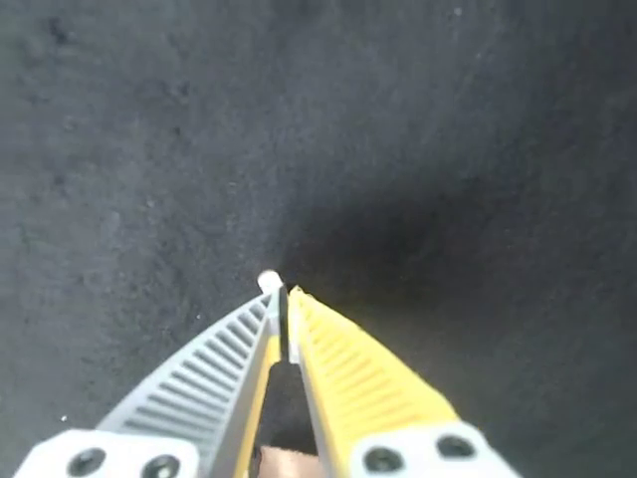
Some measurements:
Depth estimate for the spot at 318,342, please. 10.6 cm.
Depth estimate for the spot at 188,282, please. 13.3 cm.
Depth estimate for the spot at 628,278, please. 13.1 cm.
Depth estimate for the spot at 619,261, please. 12.9 cm.
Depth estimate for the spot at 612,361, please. 14.6 cm.
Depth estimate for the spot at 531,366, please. 14.7 cm.
